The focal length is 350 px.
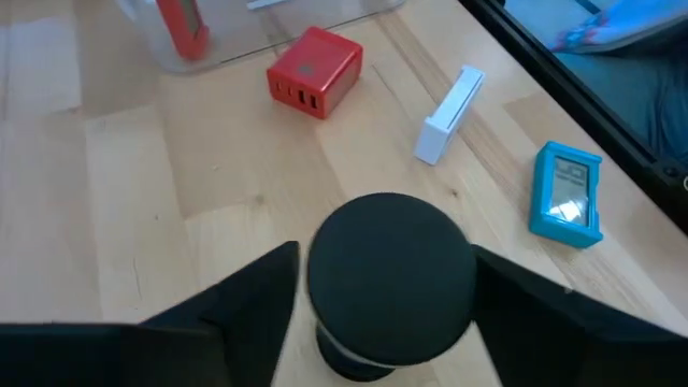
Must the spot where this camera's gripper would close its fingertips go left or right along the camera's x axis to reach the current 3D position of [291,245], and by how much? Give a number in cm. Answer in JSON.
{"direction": "left", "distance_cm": 2.7}

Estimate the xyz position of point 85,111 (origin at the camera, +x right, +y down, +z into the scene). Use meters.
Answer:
(-0.180, -0.059, 0.237)

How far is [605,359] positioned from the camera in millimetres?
53

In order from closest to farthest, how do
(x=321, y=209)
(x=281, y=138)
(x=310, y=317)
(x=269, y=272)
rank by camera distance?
(x=269, y=272)
(x=310, y=317)
(x=321, y=209)
(x=281, y=138)

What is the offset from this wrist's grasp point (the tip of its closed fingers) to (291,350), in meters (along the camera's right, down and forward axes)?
(-0.037, 0.056, 0.060)

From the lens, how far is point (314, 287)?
3.32 inches

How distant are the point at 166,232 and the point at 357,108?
150mm

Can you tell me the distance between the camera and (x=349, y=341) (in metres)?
0.079

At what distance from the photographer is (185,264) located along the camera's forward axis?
18.8 centimetres

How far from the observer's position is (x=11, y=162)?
0.700 ft

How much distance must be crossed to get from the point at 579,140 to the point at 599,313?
23.3 centimetres

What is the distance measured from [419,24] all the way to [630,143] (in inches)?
7.54

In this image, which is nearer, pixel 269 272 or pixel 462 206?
pixel 269 272

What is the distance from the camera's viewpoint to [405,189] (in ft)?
0.722

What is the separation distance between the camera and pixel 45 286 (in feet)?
0.584

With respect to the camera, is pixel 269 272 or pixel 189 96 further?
pixel 189 96

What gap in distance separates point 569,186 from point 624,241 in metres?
0.047

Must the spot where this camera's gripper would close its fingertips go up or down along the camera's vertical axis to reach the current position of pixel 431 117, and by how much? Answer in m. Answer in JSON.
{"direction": "up", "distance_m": 0.066}

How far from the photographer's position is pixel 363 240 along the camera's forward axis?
0.300 feet

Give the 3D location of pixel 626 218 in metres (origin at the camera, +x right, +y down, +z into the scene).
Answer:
(0.178, 0.014, 0.219)

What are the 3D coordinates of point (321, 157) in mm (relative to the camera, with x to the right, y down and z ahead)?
(-17, -26, 229)

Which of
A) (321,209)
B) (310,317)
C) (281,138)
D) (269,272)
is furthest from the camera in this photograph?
(281,138)

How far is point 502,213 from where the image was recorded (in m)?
0.215

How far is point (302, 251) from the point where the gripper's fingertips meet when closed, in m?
0.093

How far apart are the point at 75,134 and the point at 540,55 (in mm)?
359

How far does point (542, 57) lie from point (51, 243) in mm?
373

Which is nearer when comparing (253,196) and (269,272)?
(269,272)
